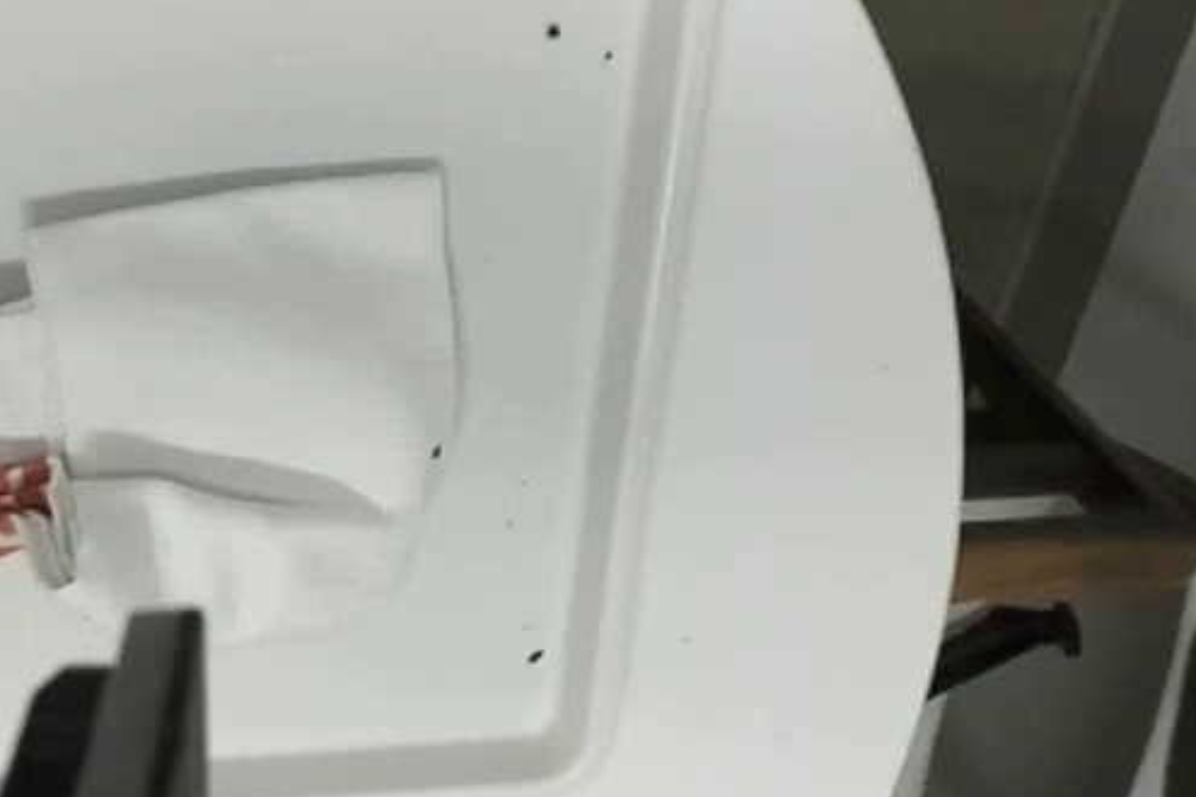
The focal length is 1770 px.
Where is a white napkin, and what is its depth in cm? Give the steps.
Position in the image: (192, 411)
Endpoints: (167, 205), (218, 636)
Span in pixels = sqrt((218 - 167)^2 + (636 - 205)^2) = 434 px
Actual span: about 15.2 cm
Distance from the camera = focal length * actual span / span in pixels = 1770 * 15.2 / 434 = 62.0 cm
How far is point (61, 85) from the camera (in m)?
0.555
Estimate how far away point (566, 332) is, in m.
0.631
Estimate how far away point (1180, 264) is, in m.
1.311
